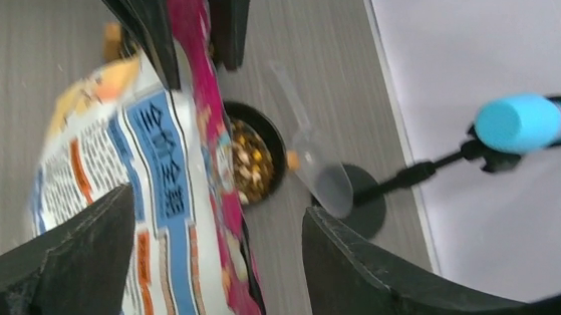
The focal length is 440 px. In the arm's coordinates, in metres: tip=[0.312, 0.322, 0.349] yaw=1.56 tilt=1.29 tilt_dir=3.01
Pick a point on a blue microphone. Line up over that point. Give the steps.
Blue microphone: pixel (526, 122)
Spot straight below the gripper: (140, 263)
Error right in the picture ~ 0.249 m
Error up in the picture ~ 0.102 m
Picture right, in the arm's axes = (cos(yaw), sin(yaw)) = (cos(1.56), sin(1.56)) = (0.011, 1.000)
Picture up, in the arm's axes = (-sin(yaw), cos(yaw)) = (-1.000, 0.011)
Move = error right * picture right + error up * picture up = 0.249 * (0.011, 1.000) + 0.102 * (-1.000, 0.011) = (-0.099, 0.250) m
Target = tip + move = (0.312, 0.322) + (-0.099, 0.250) = (0.213, 0.572) m
Distance to move = sqrt((-0.099)**2 + 0.250**2) = 0.269 m
Lined up to begin with (within 0.02 m)? 0.269 >= 0.02, so no
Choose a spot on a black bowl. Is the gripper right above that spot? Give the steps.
Black bowl: pixel (240, 111)
Spot straight below the gripper: (140, 263)
Error right in the picture ~ 0.144 m
Error up in the picture ~ 0.218 m
Picture right, in the arm's axes = (cos(yaw), sin(yaw)) = (cos(1.56), sin(1.56)) = (0.011, 1.000)
Picture up, in the arm's axes = (-sin(yaw), cos(yaw)) = (-1.000, 0.011)
Move = error right * picture right + error up * picture up = 0.144 * (0.011, 1.000) + 0.218 * (-1.000, 0.011) = (-0.216, 0.146) m
Target = tip + move = (0.312, 0.322) + (-0.216, 0.146) = (0.096, 0.468) m
Distance to move = sqrt((-0.216)**2 + 0.146**2) = 0.261 m
Lined up (within 0.02 m)? 0.261 >= 0.02, so no
